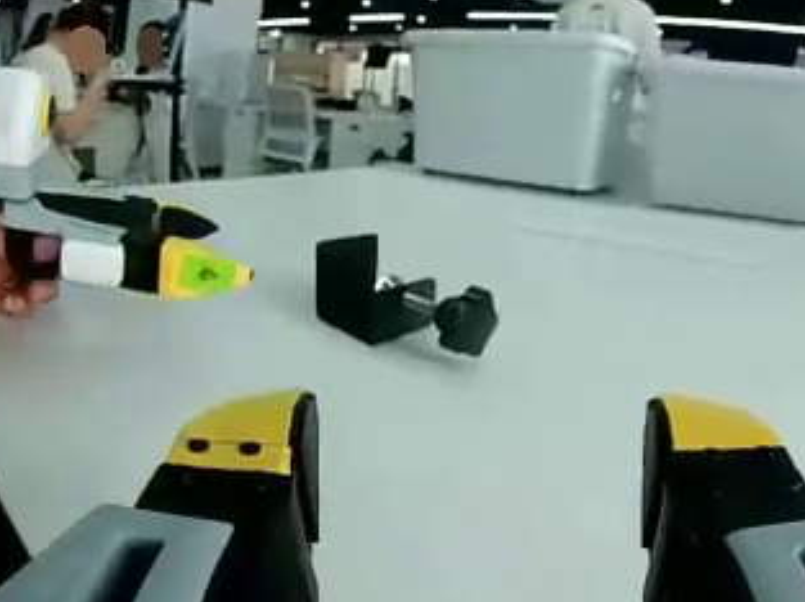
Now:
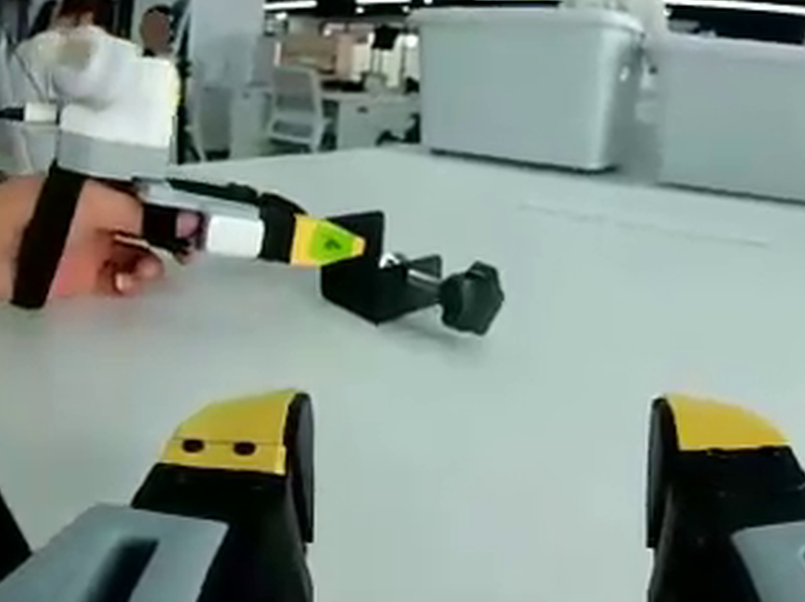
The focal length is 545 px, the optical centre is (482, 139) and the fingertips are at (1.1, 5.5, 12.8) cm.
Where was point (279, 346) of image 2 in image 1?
[275, 362]
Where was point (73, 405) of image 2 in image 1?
[71, 414]
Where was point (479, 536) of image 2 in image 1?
[475, 549]
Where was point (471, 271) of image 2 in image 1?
[466, 294]
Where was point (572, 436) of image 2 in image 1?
[565, 453]
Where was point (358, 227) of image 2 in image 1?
[352, 250]
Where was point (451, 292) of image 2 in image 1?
[446, 314]
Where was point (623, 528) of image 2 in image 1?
[616, 540]
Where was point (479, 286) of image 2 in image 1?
[474, 309]
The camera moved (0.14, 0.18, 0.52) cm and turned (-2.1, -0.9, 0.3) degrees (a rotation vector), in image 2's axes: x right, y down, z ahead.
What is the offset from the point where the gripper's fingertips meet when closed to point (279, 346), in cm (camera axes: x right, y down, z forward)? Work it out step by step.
Same point in image 1: (275, 362)
Lens distortion: too large to triangulate
Depth by eye ≈ 24.8 cm
Right of the camera ≈ -10.3 cm
Down from the camera ≈ 10.5 cm
From the fingertips = (right, down, depth) - fingertips = (-10.3, 10.5, 24.8) - (1.1, 5.5, 12.8) = (-11.4, 5.0, 12.0) cm
Between the fingers? no
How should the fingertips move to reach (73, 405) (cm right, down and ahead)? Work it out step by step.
Same point in image 1: (71, 414)
Lens distortion: too large to triangulate
Depth by eye ≈ 15.5 cm
Right of the camera ≈ -16.7 cm
Down from the camera ≈ 10.9 cm
From the fingertips = (right, down, depth) - fingertips = (-16.7, 10.9, 15.5) - (1.1, 5.5, 12.8) = (-17.8, 5.4, 2.7) cm
Between the fingers? no
